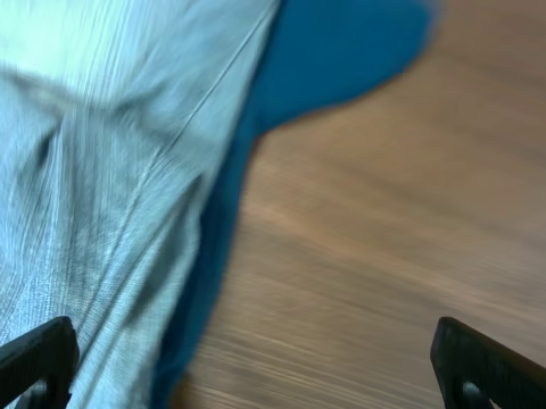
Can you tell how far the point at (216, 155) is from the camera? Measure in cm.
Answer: about 19.2 centimetres
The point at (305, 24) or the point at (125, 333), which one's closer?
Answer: the point at (125, 333)
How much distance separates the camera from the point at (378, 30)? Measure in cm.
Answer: about 22.2 centimetres
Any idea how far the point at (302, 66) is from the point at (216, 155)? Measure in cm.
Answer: about 7.3 centimetres
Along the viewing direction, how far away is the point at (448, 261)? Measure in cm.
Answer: about 22.0 centimetres
